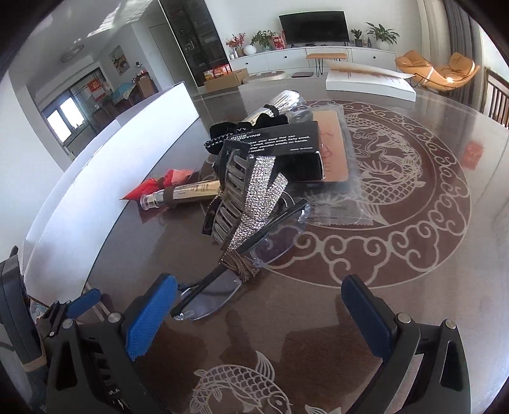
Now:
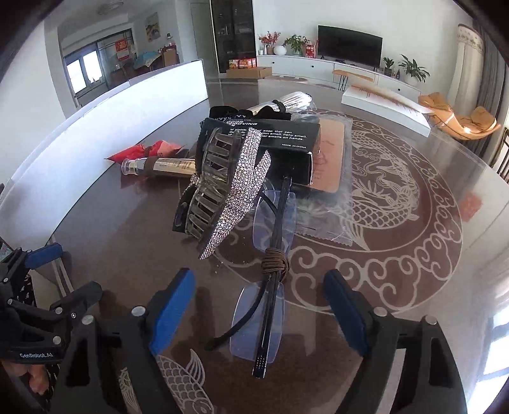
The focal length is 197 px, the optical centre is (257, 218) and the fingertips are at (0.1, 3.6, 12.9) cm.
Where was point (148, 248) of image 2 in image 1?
[185, 273]
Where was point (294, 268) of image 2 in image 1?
[328, 257]
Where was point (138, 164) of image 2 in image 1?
[157, 197]
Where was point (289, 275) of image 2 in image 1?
[326, 263]
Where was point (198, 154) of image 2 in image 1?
[220, 175]
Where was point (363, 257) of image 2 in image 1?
[385, 232]
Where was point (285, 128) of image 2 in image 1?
[288, 133]
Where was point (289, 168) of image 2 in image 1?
[302, 169]
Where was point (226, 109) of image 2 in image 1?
[225, 126]
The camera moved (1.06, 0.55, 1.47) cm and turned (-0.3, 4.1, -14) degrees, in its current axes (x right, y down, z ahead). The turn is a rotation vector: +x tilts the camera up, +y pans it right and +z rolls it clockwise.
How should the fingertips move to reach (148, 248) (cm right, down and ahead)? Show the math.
Match in image 1: (185, 273)
Lens distortion: too large to triangulate
Estimated depth ≈ 14.5 cm
Right of the camera ≈ -9.1 cm
Down from the camera ≈ 2.5 cm
Offset = (right, down, depth) − fingertips = (-9.1, 2.5, 14.5) − (0.1, 3.6, 12.9) = (-9.2, -1.1, 1.6) cm
Between the fingers? no
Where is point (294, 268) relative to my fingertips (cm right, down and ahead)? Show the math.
Match in image 1: (328, 257)
Lens distortion: small
Without the rotation = (328, 257) rotated by (0.3, -4.1, 14) degrees = (301, 269)
Disparity in x = 301 − 294 = 7 px, too small to triangulate
Estimated depth ≈ 12.9 cm
Right of the camera = (x − centre x) × depth ÷ focal length = (294 − 257) × 12.9 ÷ 197 = 2.4 cm
Down from the camera = (y − centre y) × depth ÷ focal length = (268 − 218) × 12.9 ÷ 197 = 3.3 cm
Offset = (right, down, depth) − fingertips = (2.4, 3.3, 12.9) − (0.1, 3.6, 12.9) = (2.3, -0.3, 0.0) cm
Between the fingers? maybe
